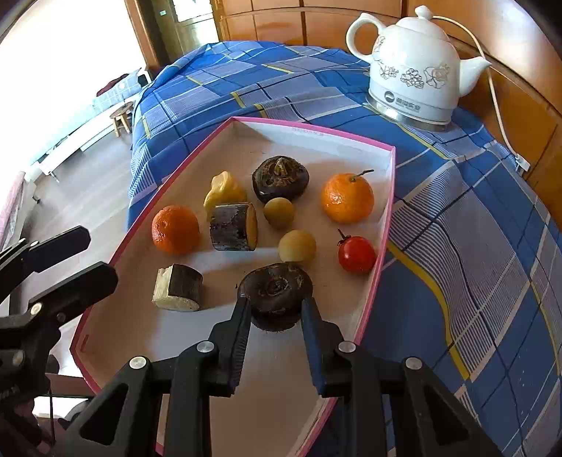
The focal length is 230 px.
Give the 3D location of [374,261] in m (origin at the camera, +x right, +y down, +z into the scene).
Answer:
(0.063, 0.022, 0.141)

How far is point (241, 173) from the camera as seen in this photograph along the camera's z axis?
0.734ft

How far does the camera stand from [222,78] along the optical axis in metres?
0.44

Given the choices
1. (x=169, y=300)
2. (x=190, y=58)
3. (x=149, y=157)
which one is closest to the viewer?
(x=169, y=300)

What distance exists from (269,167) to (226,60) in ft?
2.03

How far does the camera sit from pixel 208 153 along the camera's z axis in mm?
228

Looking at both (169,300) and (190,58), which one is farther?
(190,58)

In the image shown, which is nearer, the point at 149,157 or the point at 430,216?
the point at 430,216

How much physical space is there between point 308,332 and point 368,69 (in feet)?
1.80

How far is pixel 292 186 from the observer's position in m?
0.18

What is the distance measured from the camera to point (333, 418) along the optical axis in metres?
0.10

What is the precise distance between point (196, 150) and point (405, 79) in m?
0.28

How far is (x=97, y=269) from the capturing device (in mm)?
83

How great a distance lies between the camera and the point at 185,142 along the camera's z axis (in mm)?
241

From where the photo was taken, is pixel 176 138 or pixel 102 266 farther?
pixel 176 138

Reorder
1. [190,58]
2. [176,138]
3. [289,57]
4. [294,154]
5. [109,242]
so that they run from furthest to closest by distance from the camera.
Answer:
[109,242] → [190,58] → [289,57] → [176,138] → [294,154]

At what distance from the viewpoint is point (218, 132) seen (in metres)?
0.23

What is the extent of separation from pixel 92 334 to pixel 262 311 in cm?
15.7

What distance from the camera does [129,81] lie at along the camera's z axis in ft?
4.32

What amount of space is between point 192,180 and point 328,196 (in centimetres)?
13.7

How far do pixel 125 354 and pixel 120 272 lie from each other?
0.07 meters

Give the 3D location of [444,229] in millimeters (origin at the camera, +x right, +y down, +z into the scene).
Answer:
(137, -1, 154)

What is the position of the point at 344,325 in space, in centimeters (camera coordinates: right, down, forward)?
(4.2, 6.3, 13.4)
